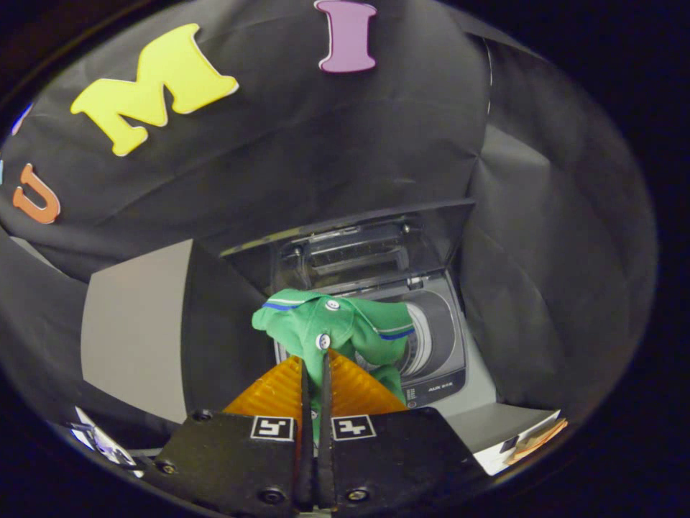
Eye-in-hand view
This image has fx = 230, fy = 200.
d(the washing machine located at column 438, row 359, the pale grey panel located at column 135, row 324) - 55.0cm
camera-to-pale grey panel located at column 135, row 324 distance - 23.6cm
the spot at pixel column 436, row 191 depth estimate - 70.4cm
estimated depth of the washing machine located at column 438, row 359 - 39.1cm
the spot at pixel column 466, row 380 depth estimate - 34.8cm
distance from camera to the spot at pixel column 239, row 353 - 34.5cm
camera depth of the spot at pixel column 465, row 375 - 35.4cm
